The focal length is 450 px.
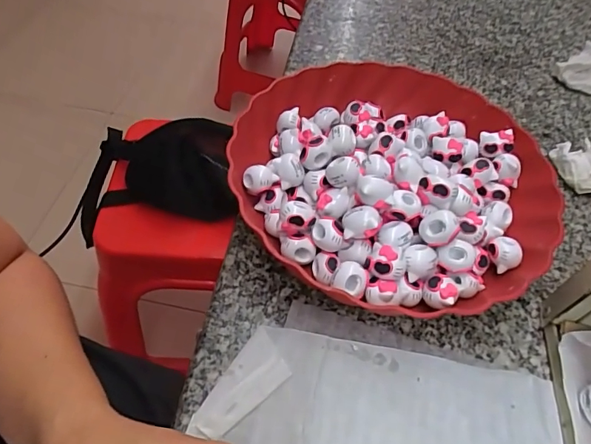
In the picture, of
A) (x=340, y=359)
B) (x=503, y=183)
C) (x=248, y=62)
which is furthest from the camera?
(x=248, y=62)

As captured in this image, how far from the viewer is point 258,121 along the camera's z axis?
1.241 feet

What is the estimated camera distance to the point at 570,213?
405mm

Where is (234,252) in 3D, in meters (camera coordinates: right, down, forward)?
(-0.047, 0.023, 0.341)

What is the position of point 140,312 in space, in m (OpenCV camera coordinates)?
(-0.236, 0.136, 0.684)

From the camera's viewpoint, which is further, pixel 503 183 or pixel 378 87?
pixel 378 87

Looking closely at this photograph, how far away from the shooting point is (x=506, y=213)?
36.4 centimetres

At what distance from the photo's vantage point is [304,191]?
35.2 cm

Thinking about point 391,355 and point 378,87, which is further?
point 378,87

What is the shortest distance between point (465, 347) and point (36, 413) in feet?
0.842

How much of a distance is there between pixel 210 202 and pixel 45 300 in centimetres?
38.7

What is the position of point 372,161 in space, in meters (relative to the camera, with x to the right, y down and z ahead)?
(0.056, -0.046, 0.335)

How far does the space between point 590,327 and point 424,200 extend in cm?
12.9

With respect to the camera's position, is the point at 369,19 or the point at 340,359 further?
the point at 369,19

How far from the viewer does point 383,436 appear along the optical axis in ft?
0.902

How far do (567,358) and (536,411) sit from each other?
0.039 m

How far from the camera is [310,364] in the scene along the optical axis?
29.2 cm

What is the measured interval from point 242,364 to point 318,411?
0.175 feet

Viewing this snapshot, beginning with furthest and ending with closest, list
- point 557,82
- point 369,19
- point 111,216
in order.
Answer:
point 111,216, point 369,19, point 557,82

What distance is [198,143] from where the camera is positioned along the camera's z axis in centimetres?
63.1

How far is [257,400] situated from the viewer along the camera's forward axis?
276mm

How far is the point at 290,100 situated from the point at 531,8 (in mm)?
471

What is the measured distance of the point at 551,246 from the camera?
31.8 centimetres
